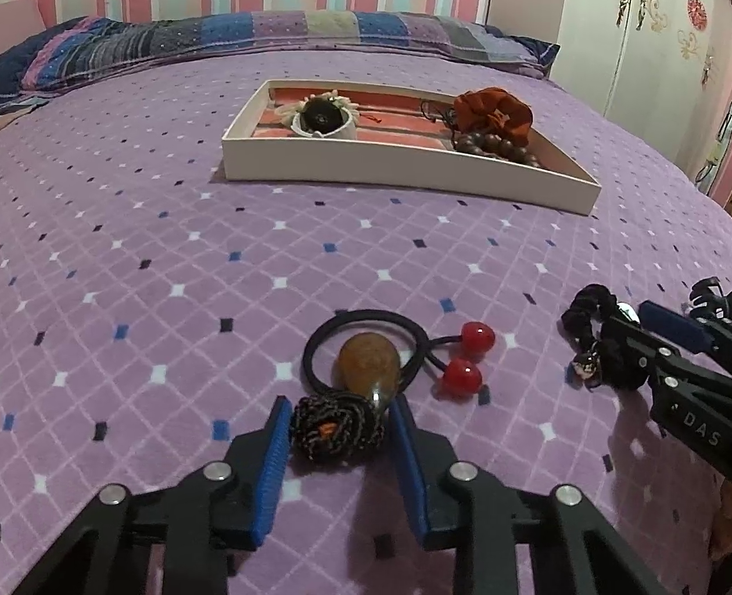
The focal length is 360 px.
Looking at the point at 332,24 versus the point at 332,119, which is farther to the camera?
the point at 332,24

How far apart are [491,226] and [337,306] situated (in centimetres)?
13.4

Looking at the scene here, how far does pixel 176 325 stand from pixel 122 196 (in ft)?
0.526

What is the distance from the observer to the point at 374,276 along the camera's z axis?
0.185 metres

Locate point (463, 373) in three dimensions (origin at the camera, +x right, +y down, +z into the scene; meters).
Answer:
(0.039, 0.030, 0.135)

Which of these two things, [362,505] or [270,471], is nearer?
[270,471]

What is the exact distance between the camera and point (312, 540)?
9.6 cm

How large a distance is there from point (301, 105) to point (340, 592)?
365mm

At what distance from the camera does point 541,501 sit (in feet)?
0.221

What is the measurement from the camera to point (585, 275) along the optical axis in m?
0.213

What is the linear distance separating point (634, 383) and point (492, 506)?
0.475 feet

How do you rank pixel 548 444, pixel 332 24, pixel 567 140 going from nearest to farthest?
1. pixel 548 444
2. pixel 567 140
3. pixel 332 24

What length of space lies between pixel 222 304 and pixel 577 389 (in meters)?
0.176

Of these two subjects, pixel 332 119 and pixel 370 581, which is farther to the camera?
pixel 332 119

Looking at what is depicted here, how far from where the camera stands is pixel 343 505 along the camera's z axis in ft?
0.345

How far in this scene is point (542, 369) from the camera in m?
0.153

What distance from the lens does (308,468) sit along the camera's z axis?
11.3 centimetres

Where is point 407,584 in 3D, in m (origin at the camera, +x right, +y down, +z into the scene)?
(0.016, 0.093, 0.088)

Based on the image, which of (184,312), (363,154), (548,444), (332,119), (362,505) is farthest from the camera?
(332,119)

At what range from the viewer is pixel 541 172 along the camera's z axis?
0.850 feet

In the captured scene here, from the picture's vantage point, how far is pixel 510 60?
1.060 metres

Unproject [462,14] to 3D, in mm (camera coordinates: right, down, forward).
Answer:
(532, -1457, 1371)

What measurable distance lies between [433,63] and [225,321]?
1.022 metres
